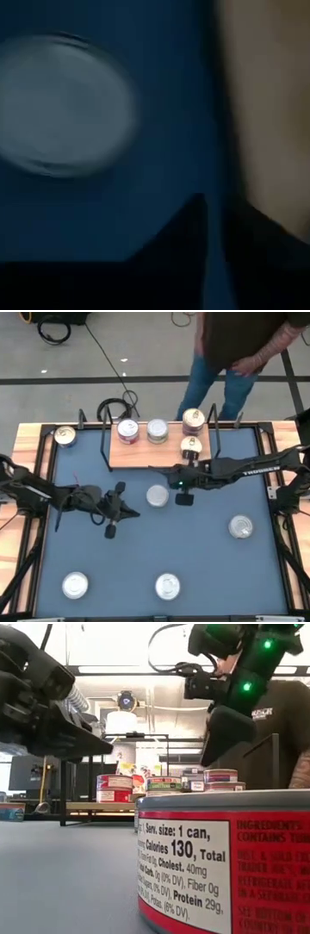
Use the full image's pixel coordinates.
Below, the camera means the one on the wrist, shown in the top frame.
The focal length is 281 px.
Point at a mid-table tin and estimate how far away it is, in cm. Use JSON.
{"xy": [50, 103], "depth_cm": 16.3}
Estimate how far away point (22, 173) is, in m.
0.179
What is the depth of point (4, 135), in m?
0.152
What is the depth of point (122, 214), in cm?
20.1
